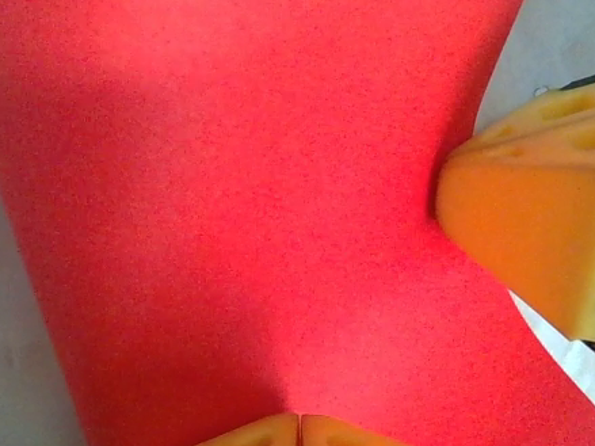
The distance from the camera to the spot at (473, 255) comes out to 4.1 inches.
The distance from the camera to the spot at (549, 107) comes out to 4.5 inches.
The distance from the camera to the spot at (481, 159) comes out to 3.9 inches.
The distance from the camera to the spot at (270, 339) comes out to 3.4 inches.
